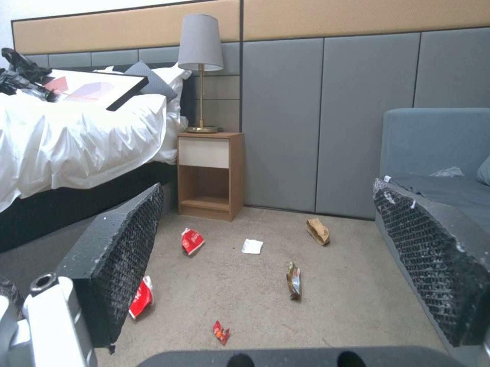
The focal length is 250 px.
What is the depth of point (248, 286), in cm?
89.0
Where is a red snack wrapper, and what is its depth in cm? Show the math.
Pixel: (193, 240)
Opposite edges: (182, 248), (198, 232)
Apparent span = √((198 − 182)² + (248 − 232)²) = 23 px
True span ≈ 11.0 cm
Depth = focal length × true span ÷ apparent span = 250 × 11.0 ÷ 23 = 119.6 cm
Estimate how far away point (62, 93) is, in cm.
136.2
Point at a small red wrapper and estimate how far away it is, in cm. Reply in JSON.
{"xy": [222, 334], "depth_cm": 68.0}
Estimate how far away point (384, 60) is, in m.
1.306
